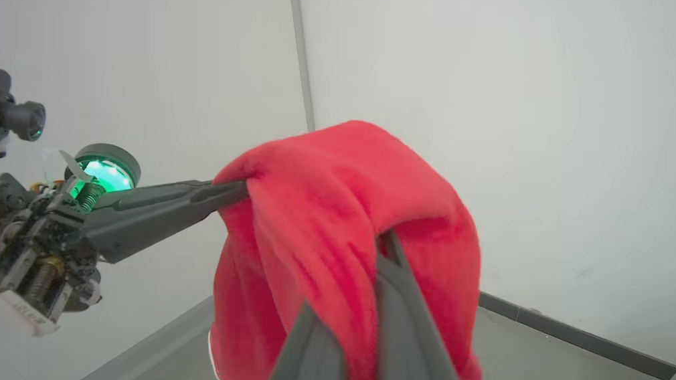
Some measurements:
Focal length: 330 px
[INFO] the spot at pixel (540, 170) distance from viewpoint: 650 millimeters.
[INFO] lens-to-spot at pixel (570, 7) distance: 556 millimeters.
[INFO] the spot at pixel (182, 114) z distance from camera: 743 millimeters.
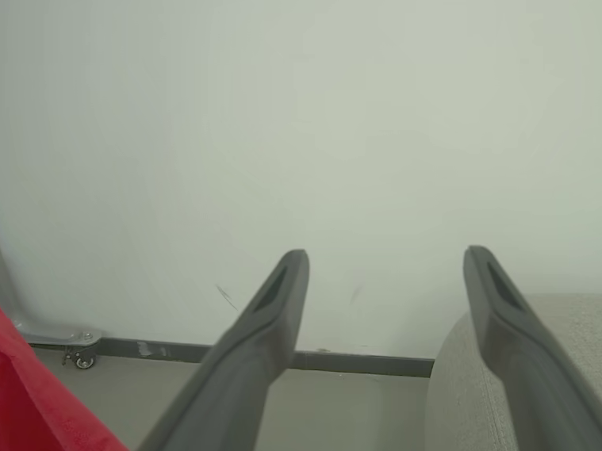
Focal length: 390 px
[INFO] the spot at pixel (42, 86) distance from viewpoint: 785 millimeters.
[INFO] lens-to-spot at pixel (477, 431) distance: 303 millimeters.
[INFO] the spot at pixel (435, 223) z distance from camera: 683 millimeters.
